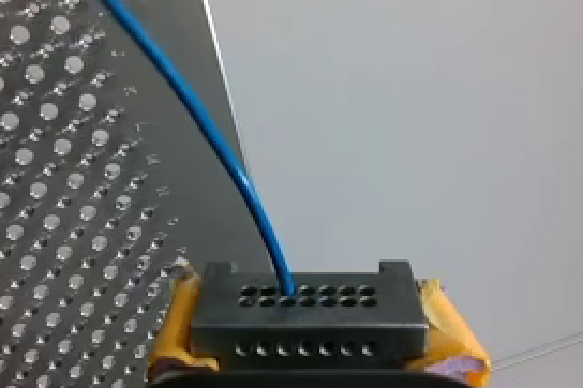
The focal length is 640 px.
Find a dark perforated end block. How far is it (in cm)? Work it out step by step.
Location: (307, 311)
Edge pixels: (191, 316), (423, 316)
Apparent span = 423 - 191 = 232 px
Physical span ≈ 4.0 cm
Distance = focal length · physical span / apparent span = 640 · 4.0 / 232 = 11.0 cm
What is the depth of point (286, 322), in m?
0.11
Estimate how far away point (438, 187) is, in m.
1.19
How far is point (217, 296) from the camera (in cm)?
11.8
